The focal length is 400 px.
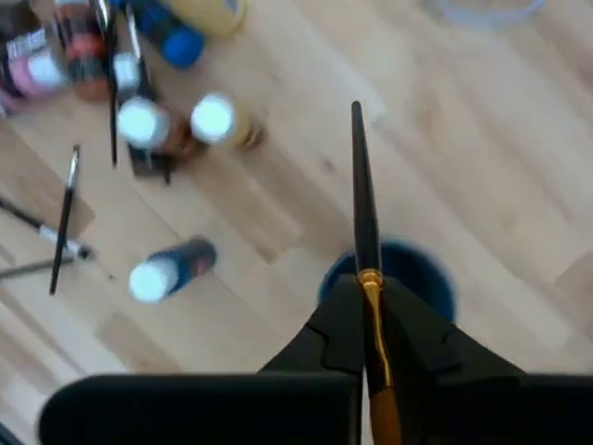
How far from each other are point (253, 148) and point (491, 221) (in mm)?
223

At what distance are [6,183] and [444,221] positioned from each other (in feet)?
1.345

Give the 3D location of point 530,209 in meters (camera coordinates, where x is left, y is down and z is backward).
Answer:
(-0.209, -0.011, -0.339)

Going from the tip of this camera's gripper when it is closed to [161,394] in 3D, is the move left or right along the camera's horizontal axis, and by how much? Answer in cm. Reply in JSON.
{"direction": "left", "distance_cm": 3.1}

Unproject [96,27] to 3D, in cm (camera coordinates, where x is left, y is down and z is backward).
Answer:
(16.6, -16.3, -34.8)

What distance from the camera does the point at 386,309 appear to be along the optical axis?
8.3 centimetres

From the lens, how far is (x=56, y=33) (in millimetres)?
354

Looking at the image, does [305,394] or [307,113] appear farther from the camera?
[307,113]

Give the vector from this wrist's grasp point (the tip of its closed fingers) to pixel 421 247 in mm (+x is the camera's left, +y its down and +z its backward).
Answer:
(-95, 4, -248)

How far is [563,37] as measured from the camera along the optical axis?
32.0cm

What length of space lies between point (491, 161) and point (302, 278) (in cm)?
20.0

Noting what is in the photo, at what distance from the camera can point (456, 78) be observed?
33.6 centimetres

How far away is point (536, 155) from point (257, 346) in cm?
30.9

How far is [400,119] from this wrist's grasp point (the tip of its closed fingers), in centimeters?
27.2

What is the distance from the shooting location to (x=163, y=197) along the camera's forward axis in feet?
1.253

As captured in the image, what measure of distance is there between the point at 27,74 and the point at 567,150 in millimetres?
466

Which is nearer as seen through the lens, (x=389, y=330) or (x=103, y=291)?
(x=389, y=330)

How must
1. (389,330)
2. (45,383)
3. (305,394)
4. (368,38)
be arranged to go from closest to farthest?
(305,394) → (389,330) → (368,38) → (45,383)

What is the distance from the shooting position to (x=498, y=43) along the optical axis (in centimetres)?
32.8

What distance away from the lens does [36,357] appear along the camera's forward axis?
16.44 inches

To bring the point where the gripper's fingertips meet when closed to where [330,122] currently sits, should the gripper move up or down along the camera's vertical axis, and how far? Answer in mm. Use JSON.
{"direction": "up", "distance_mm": 107}

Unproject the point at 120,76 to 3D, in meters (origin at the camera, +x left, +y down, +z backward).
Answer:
(0.145, -0.122, -0.345)

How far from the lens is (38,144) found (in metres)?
0.391

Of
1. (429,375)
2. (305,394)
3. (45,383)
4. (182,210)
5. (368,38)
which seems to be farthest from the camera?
(45,383)

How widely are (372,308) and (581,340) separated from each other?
1.206 ft

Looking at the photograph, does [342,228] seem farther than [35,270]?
No

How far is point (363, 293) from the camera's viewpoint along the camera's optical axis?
0.092 m
